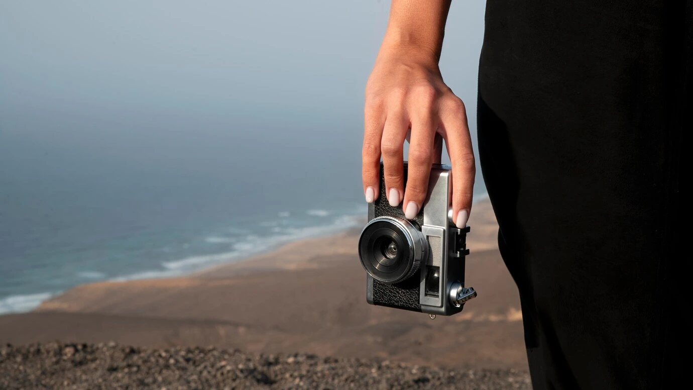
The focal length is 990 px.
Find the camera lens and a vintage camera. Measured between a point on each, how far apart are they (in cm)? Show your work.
Camera lens: pixel (391, 249), depth ≈ 79.8 cm
Vintage camera: pixel (417, 253), depth ≈ 77.8 cm
Gap in the image plane ≈ 1.9 cm
Depth gap = 79.8 − 77.8 = 2.0 cm
Total distance = √(gap in the image plane² + depth gap²) = √(1.9² + 2.0²) = 2.8 cm
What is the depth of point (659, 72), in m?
0.616
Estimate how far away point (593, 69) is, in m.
0.626
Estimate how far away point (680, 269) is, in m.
0.639
